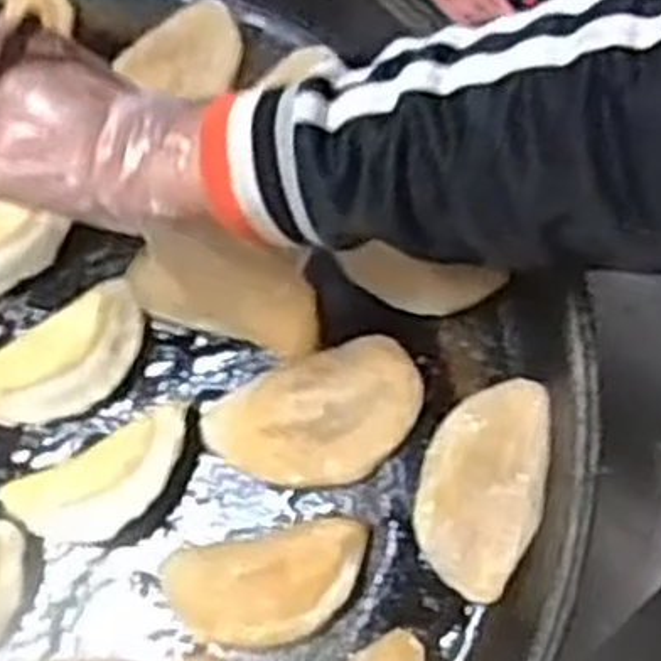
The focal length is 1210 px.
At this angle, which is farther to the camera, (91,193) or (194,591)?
(194,591)

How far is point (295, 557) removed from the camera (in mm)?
552

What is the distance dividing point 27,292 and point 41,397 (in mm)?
66

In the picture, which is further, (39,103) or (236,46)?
(236,46)

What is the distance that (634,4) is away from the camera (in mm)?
379

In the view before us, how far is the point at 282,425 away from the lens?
572 millimetres

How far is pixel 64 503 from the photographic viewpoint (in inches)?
22.83

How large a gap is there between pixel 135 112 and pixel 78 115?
20mm

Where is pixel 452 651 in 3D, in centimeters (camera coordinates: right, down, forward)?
(5.5, 14.5, 54.1)

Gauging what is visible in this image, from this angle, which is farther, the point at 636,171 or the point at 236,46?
the point at 236,46

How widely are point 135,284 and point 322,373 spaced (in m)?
0.101

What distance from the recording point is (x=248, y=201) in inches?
17.47

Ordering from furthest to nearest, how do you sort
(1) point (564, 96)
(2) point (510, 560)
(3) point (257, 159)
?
(2) point (510, 560)
(3) point (257, 159)
(1) point (564, 96)

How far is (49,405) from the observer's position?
0.593 metres

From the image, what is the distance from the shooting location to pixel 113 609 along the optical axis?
0.572 m

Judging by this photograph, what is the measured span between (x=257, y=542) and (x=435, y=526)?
0.083 metres

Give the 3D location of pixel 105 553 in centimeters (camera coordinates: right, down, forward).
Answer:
(-10.5, 10.4, 57.4)

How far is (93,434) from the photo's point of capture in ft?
1.967

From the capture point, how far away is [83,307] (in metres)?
0.588

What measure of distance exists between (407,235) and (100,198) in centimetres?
11.4

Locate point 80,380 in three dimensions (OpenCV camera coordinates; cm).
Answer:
(-12.0, 2.4, 59.3)

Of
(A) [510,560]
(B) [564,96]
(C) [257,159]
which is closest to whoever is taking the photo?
(B) [564,96]

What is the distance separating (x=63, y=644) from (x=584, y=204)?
0.323 meters
